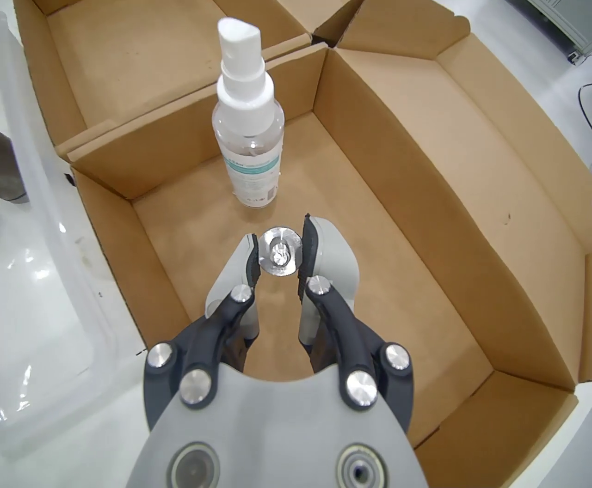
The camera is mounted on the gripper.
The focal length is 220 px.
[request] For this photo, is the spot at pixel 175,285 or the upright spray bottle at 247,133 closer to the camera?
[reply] upright spray bottle at 247,133
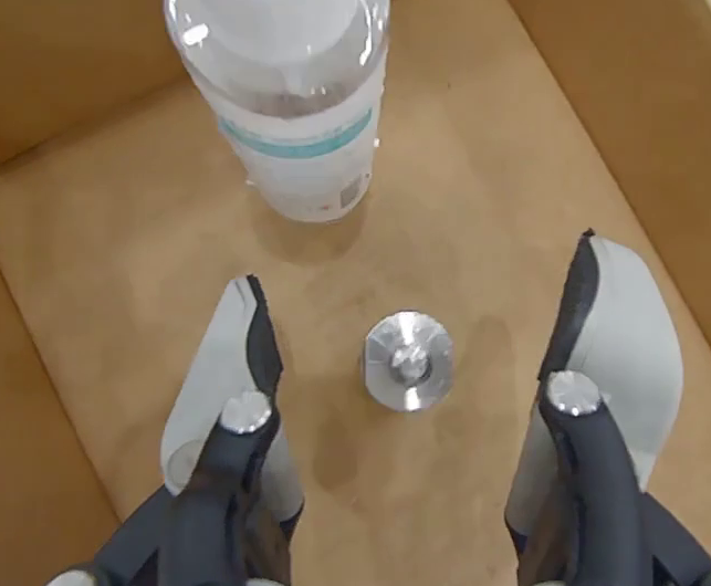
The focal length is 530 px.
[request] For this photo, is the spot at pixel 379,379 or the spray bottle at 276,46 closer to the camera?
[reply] spray bottle at 276,46
